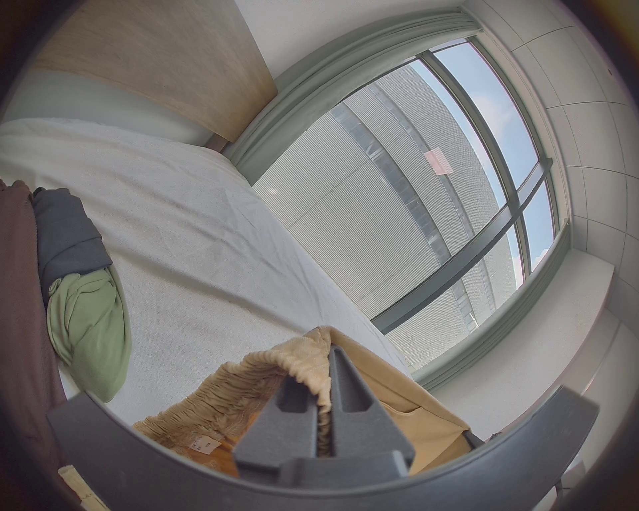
Prompt: Could you check if the spot at pixel 272,239 is closer to the camera than 30 centimeters?
(A) Yes (B) No
Response: (B) No

Prompt: Depth reading at the spot at pixel 327,252?
(A) 72 centimeters (B) 114 centimeters
Response: (B) 114 centimeters

Prompt: Is the spot at pixel 394,199 nearer to the point the photo was taken from than the spot at pixel 228,172?
(A) Yes (B) No
Response: (B) No

